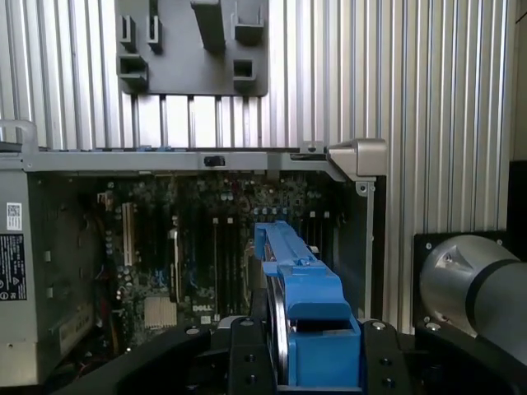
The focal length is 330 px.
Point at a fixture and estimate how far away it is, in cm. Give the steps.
Position in the image: (193, 49)
Edge pixels: (117, 48), (268, 48)
Size in the image = 268 - 117 = 151 px
Real size ≈ 20.8 cm
Depth = focal length · real size / size in the image = 330 · 20.8 / 151 = 45.5 cm
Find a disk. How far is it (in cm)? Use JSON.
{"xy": [298, 276], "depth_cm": 12.9}
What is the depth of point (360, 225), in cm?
35.9
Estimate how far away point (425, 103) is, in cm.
50.0
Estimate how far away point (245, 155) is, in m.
0.310
